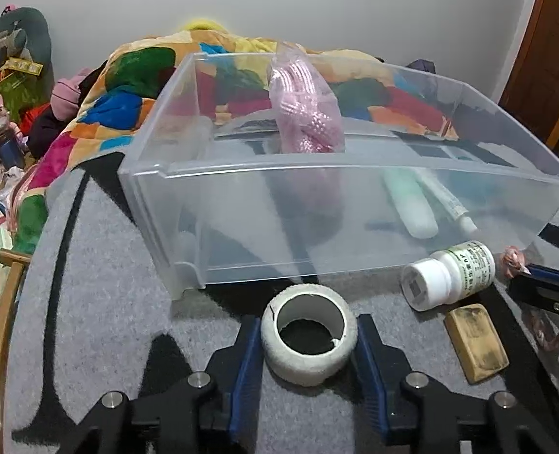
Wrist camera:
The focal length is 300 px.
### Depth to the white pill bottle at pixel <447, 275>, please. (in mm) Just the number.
124

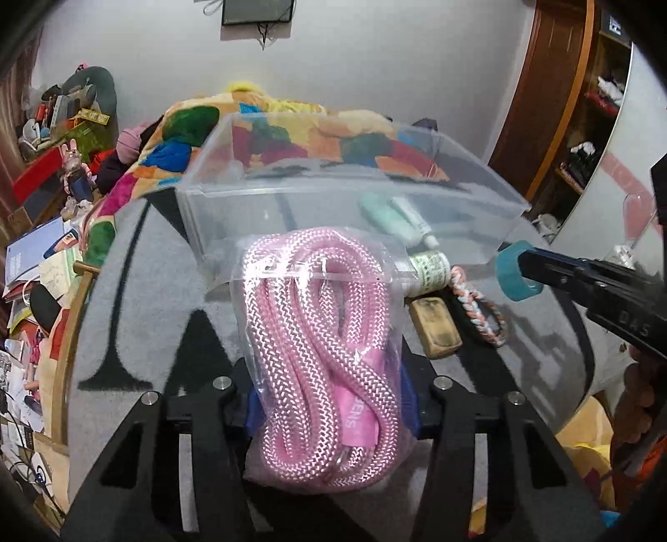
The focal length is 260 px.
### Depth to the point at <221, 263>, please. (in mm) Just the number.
152

